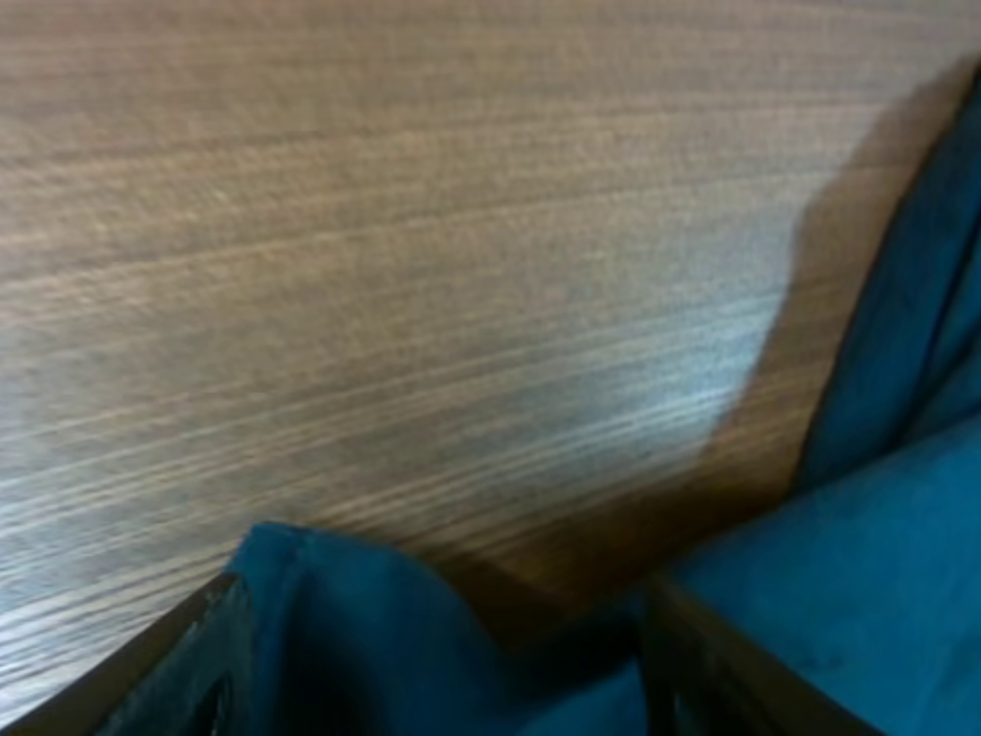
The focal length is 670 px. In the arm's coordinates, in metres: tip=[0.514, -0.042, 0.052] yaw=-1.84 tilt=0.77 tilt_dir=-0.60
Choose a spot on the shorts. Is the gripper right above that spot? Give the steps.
Shorts: pixel (348, 634)
Going straight down, the gripper lands at: (378, 586)
Gap right in the image ≈ -0.006 m
Gap up in the image ≈ -0.009 m
Image right, in the arm's axes = (cos(yaw), sin(yaw)) = (cos(-1.84), sin(-1.84)) = (-0.266, -0.964)
Image up, in the arm's axes = (-sin(yaw), cos(yaw)) = (0.964, -0.266)
Move = gap right * image right + gap up * image up = -0.006 * (-0.266, -0.964) + (-0.009) * (0.964, -0.266) = (-0.007, 0.008) m
New position = tip + move = (0.514, -0.042) + (-0.007, 0.008) = (0.507, -0.034) m
Length of the move = sqrt((-0.007)^2 + 0.008^2) = 0.011 m
Lined up (within 0.02 m)? 0.011 < 0.02, so yes
